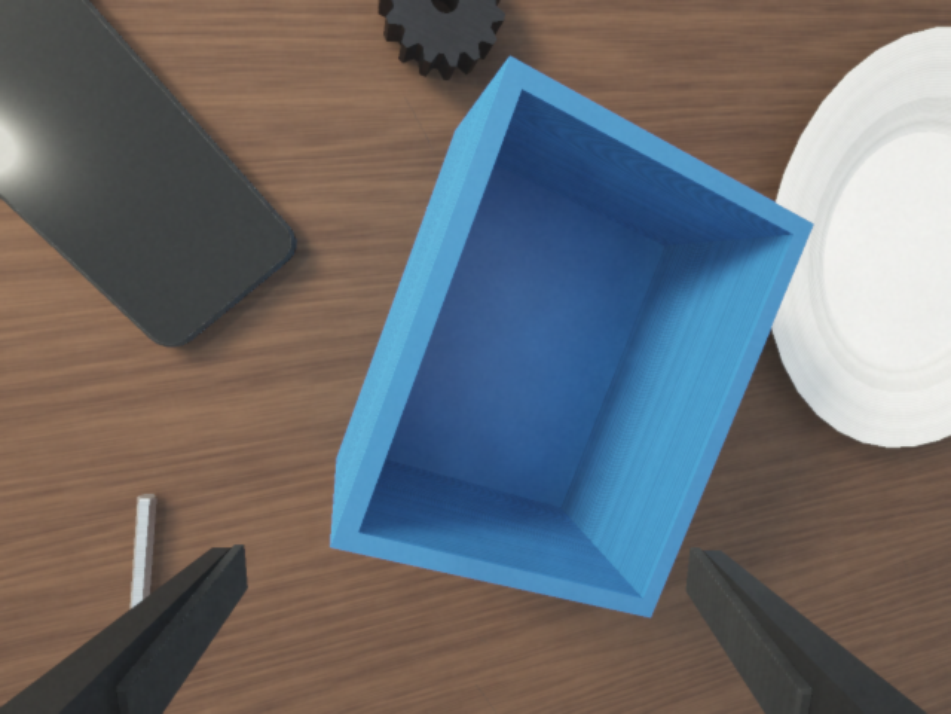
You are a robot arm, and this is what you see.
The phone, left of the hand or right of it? Left.
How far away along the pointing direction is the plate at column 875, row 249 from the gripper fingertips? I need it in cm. 21 centimeters.
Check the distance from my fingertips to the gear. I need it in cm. 21 centimeters.
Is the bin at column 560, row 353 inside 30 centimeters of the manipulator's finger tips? Yes.
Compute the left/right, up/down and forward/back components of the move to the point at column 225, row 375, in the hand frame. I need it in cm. Left 11 centimeters; up 1 centimeter; forward 12 centimeters.
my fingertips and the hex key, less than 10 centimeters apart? No.
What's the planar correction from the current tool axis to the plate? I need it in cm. Right 24 centimeters; up 7 centimeters.
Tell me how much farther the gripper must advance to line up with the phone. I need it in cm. 11 centimeters.
